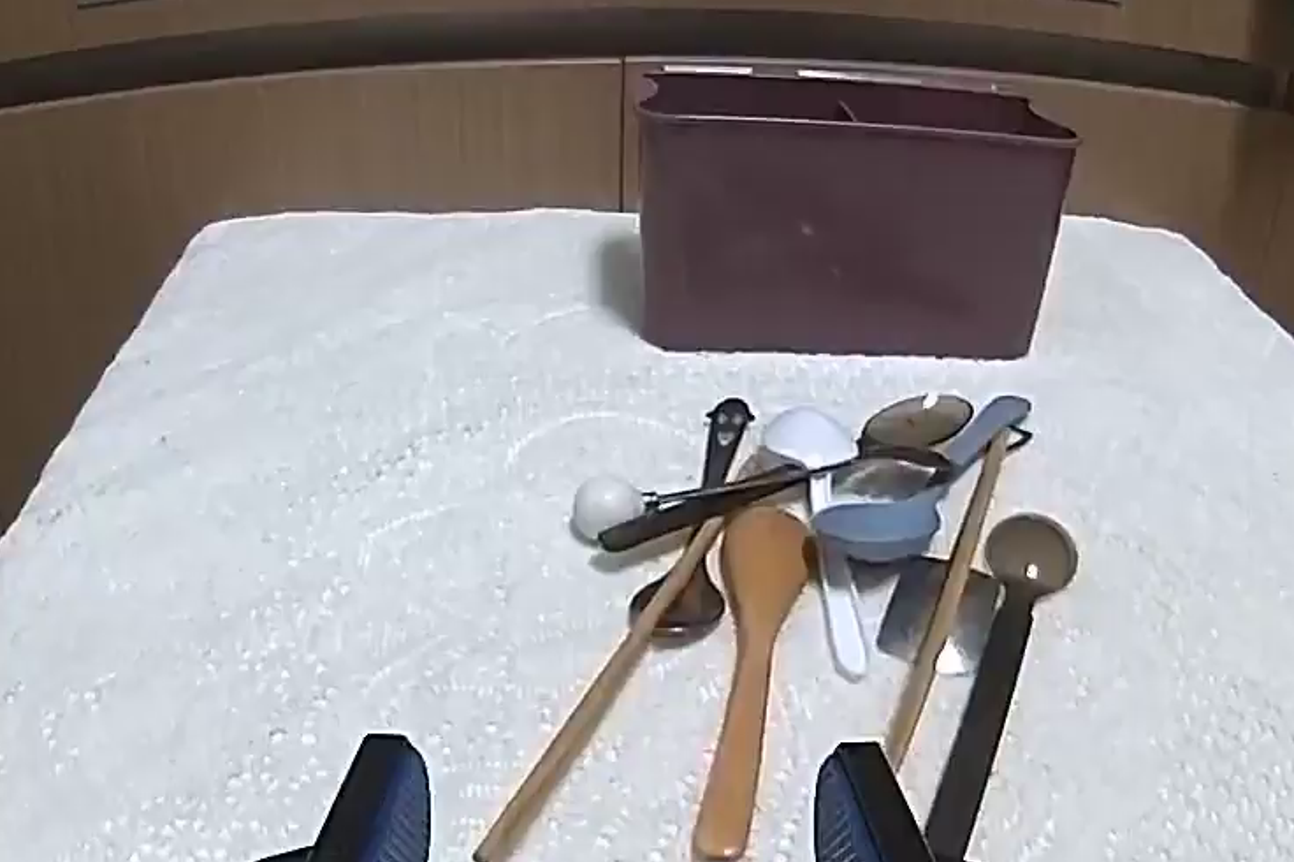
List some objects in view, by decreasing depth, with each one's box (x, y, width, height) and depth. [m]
- purple storage box: [640, 70, 438, 289]; 0.423 m
- white plastic spoon: [760, 408, 109, 271]; 0.384 m
- black handled spoon: [925, 514, 155, 346]; 0.344 m
- wooden spatula: [693, 505, 119, 357]; 0.335 m
- black handled spoon: [629, 398, 125, 246]; 0.322 m

